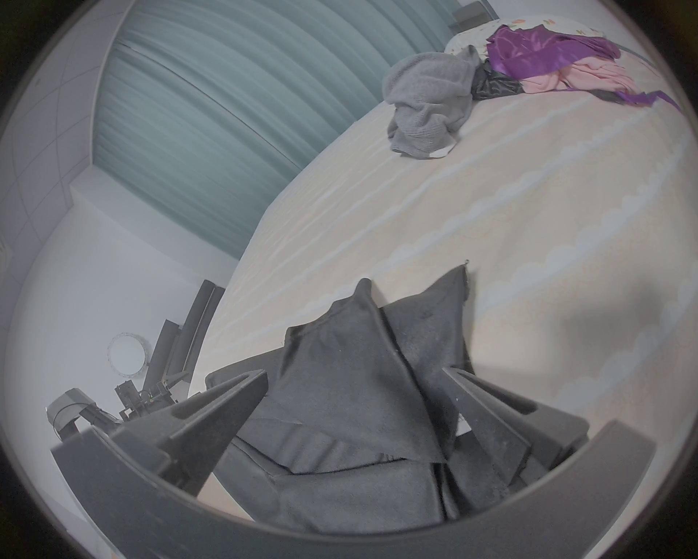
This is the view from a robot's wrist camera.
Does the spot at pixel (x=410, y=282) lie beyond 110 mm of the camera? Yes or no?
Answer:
Yes.
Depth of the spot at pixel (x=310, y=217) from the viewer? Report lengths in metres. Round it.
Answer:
0.44 m.
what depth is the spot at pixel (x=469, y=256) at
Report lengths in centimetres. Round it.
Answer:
13 cm.
